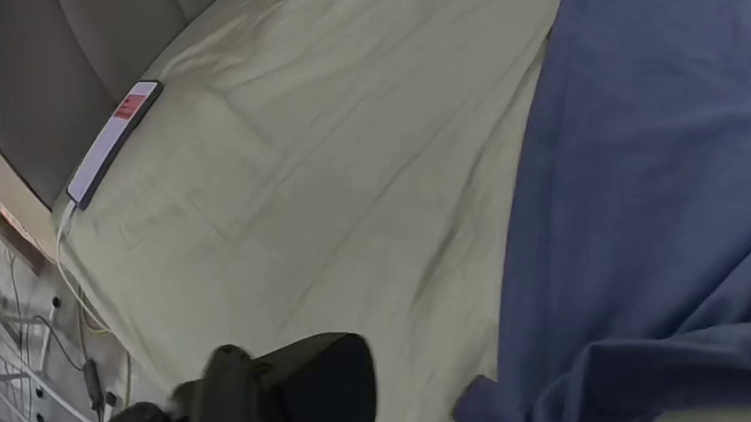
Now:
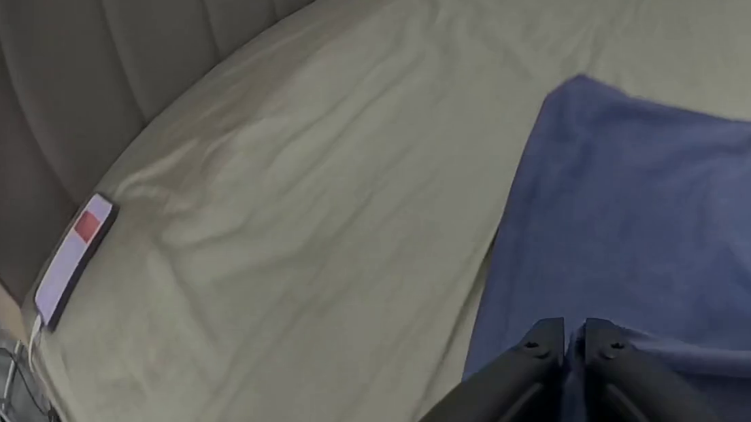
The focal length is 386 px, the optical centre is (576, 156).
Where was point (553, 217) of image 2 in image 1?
[601, 17]
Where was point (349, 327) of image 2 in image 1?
[411, 102]
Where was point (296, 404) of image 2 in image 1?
[351, 173]
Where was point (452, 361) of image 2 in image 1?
[517, 110]
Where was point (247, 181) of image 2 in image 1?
[304, 26]
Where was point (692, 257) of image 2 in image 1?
[731, 50]
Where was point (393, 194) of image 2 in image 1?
[451, 11]
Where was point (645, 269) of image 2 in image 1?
[689, 53]
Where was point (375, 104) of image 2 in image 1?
out of view
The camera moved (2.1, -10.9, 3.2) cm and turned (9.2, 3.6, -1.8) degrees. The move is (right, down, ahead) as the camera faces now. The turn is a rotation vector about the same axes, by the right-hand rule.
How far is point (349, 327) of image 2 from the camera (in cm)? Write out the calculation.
Same point in image 1: (411, 102)
Lens distortion: too large to triangulate
Estimated depth ≈ 20.1 cm
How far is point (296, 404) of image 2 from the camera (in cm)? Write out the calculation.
Same point in image 1: (351, 173)
Lens distortion: too large to triangulate
Estimated depth ≈ 15.6 cm
